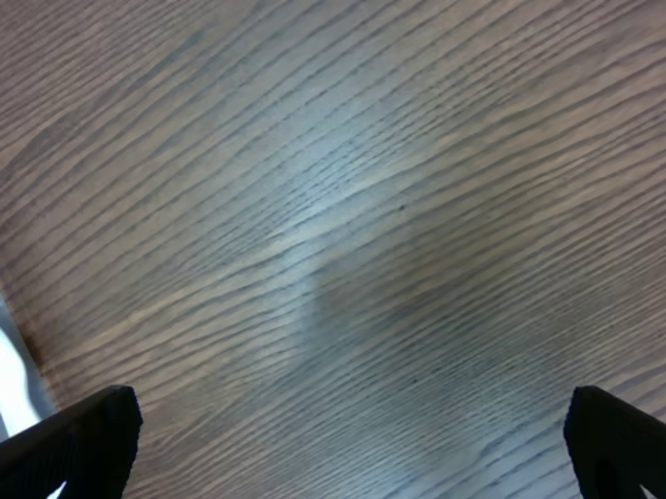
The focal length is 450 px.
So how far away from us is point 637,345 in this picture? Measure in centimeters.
About 24.2 centimeters

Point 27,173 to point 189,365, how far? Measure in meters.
About 0.148 meters

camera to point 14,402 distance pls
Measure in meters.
About 0.266 meters

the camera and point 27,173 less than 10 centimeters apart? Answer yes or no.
No

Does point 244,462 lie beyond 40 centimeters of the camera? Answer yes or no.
No

